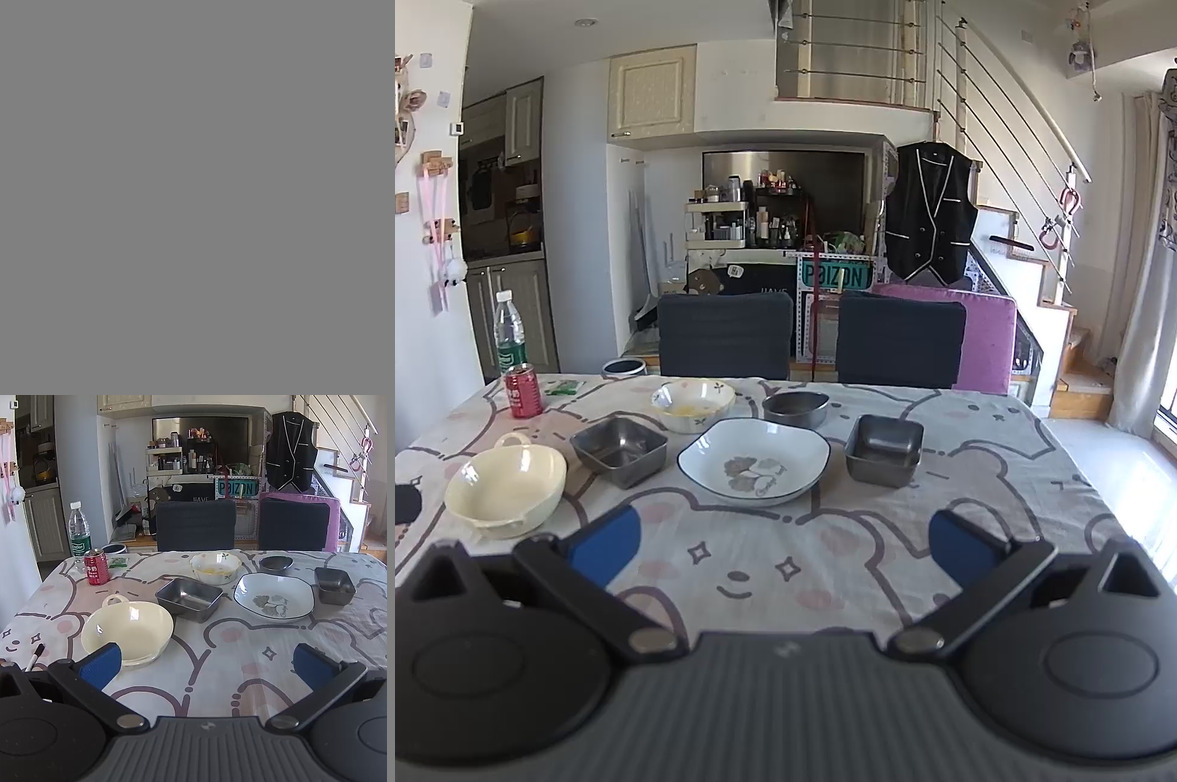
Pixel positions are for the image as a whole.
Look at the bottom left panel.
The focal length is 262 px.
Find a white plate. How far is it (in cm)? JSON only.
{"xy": [274, 597], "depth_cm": 65.2}
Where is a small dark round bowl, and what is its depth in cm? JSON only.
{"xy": [275, 562], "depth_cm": 76.2}
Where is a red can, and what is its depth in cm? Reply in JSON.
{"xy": [96, 567], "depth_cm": 67.3}
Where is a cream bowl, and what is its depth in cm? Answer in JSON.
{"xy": [126, 633], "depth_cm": 51.5}
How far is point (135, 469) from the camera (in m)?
2.463
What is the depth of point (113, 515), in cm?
244.0
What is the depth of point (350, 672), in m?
0.082
